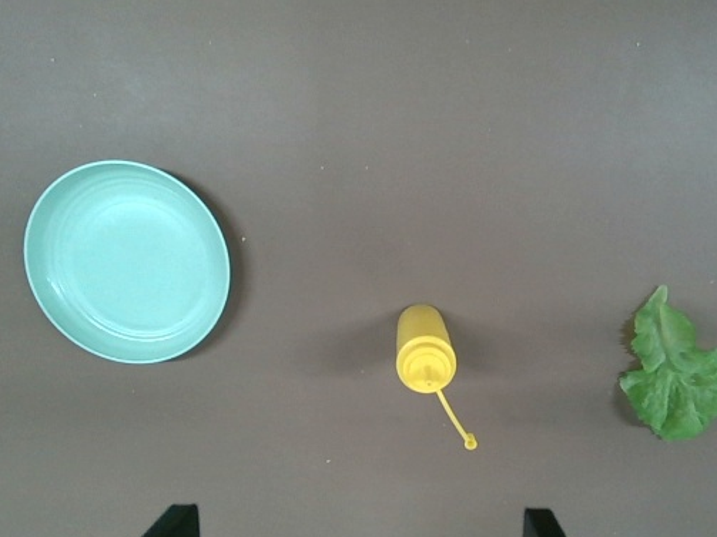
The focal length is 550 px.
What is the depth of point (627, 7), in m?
0.50
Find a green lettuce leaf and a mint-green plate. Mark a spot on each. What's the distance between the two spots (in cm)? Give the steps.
Green lettuce leaf: pixel (686, 385), depth ~ 57.4 cm
Mint-green plate: pixel (129, 268), depth ~ 55.2 cm
Difference across the image ~ 58.5 cm
Depth difference = 57.4 - 55.2 = 2.2 cm
Total distance = sqrt(difference across the image**2 + depth difference**2) = sqrt(58.5**2 + 2.2**2) = 58.5 cm
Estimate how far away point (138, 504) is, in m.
0.62
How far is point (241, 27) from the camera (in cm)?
50.4
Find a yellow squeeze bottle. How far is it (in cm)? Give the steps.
Pixel: (425, 359)
Edge pixels: (408, 386), (454, 374)
Span in the image = sqrt((454 - 408)**2 + (386 - 374)**2) = 48 px
Physical span ~ 3.7 cm
Distance from the camera = focal length * physical span / span in the image = 550 * 3.7 / 48 = 42.4 cm
